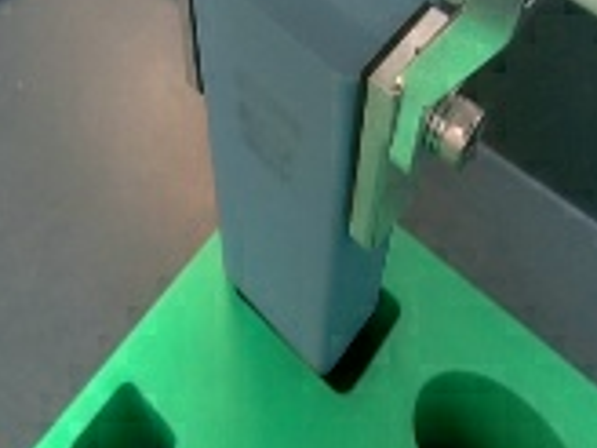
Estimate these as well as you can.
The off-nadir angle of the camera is 37 deg.
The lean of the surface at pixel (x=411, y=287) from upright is 90 deg.
